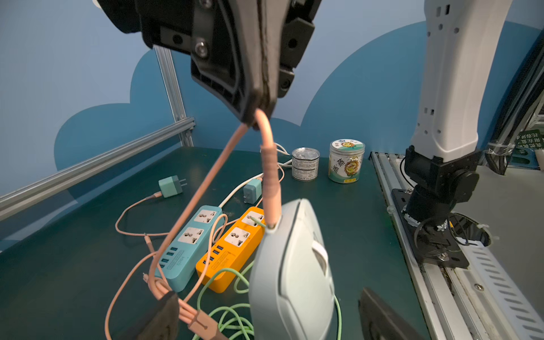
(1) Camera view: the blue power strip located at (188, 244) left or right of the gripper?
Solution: left
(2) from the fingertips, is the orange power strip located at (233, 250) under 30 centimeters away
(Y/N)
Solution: Y
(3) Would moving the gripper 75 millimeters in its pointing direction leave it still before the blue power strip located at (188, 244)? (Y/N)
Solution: Y
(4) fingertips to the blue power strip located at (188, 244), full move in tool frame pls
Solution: left 12.7 centimeters, then down 12.9 centimeters, then forward 16.8 centimeters
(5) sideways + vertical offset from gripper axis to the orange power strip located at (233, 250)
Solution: left 5.4 centimeters, then down 12.8 centimeters
